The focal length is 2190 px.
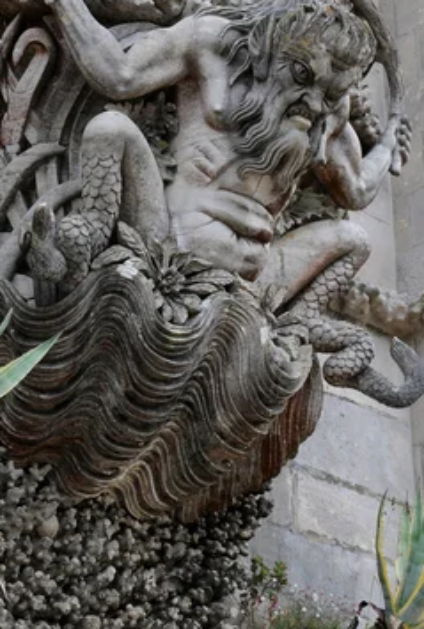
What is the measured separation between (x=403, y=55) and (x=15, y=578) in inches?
137

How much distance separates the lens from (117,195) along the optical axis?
19.6 feet

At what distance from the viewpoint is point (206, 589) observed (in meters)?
6.24

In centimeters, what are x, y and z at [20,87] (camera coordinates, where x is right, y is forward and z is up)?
(-55, 629, 65)

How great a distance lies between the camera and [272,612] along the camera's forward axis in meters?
6.64

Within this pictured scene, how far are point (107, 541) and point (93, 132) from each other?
1.12 metres

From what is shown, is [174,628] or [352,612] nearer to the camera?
[174,628]

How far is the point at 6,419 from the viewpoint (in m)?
5.79

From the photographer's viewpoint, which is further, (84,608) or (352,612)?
(352,612)

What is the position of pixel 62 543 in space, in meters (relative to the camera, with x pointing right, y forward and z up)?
(-0.40, 5.89, -0.61)

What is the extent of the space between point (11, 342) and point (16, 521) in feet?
1.55

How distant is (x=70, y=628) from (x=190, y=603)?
47 cm

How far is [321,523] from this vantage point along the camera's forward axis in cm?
746

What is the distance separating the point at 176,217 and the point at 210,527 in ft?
2.98

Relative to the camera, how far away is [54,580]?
583 centimetres

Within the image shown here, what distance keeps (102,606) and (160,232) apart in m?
1.03

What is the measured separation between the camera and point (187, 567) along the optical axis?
622 cm

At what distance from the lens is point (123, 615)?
599cm

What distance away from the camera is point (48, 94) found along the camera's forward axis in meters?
6.33

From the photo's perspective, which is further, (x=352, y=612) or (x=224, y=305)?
(x=352, y=612)

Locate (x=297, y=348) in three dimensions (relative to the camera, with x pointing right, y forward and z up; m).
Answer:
(0.24, 6.16, -0.09)
